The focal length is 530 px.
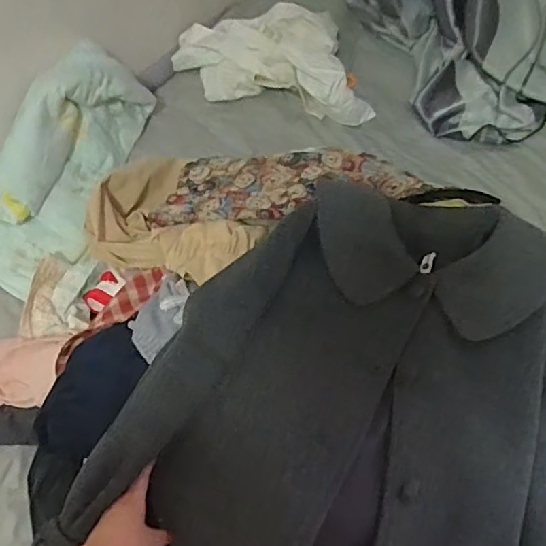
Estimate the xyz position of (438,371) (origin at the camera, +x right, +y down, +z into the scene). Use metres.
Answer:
(0.189, 0.113, 0.606)

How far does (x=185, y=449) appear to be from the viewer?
572 mm

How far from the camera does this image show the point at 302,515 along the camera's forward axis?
0.504m

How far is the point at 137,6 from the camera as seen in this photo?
1.138m

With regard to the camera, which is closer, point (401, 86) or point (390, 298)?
point (390, 298)

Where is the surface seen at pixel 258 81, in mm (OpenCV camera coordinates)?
(-33, -426, 1182)

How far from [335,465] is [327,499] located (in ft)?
0.117

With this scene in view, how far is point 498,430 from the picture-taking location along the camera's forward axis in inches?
23.08

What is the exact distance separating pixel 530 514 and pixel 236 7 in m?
1.267

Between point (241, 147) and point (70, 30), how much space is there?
40.3 centimetres

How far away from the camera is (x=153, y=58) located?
123.2 cm

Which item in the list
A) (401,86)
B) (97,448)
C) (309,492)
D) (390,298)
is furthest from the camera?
(401,86)

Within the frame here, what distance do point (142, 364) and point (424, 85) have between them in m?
0.927

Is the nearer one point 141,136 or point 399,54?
point 141,136

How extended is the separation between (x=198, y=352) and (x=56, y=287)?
0.477 m

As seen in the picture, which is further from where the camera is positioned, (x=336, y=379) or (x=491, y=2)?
(x=491, y=2)

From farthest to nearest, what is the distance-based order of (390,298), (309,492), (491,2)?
(491,2)
(390,298)
(309,492)

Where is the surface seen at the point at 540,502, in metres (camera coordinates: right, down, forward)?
(0.291, 0.249, 0.575)

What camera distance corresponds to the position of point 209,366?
578 mm

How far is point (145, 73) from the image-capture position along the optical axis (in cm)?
121.8

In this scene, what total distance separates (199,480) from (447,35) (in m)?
1.091

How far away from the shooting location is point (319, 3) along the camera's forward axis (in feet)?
4.587

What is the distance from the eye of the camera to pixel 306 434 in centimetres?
54.5
